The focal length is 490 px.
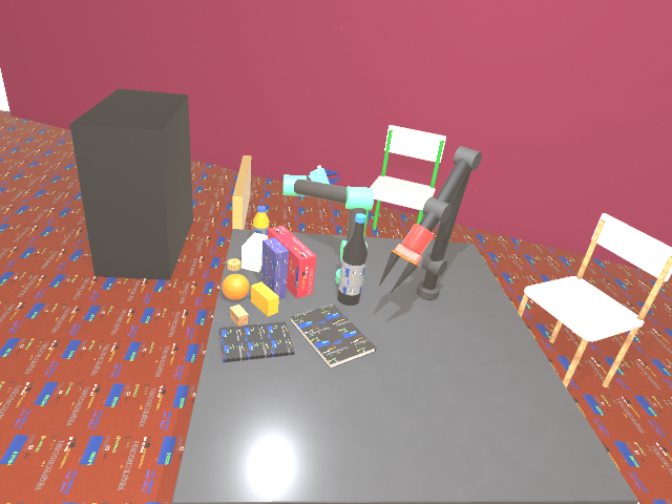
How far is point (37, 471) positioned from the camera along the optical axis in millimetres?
1892

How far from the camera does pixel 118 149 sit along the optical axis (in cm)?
262.9

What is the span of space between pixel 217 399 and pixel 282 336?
0.892ft

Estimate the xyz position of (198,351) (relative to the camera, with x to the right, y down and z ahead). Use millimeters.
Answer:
(-713, 516, 2557)

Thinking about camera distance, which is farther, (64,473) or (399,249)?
(64,473)

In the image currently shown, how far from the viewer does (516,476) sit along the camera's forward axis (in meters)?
1.087

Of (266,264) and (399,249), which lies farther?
(266,264)

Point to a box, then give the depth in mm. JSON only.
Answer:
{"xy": [274, 266], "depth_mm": 1481}

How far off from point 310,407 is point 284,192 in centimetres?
79.8

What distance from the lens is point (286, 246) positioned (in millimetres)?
1557

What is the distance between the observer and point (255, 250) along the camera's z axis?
64.45 inches

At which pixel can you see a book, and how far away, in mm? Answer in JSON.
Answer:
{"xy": [332, 335], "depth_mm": 1409}

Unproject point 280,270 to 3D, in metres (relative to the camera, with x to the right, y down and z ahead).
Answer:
(-0.168, 0.056, 1.496)

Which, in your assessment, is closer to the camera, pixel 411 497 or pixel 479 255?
pixel 411 497

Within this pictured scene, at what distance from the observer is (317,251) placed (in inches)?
72.54

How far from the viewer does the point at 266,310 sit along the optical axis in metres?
1.471

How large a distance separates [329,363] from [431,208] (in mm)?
520

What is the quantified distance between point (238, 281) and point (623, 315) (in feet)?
6.518

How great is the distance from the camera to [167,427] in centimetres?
213.0

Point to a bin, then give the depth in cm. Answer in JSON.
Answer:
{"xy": [253, 254], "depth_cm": 164.7}
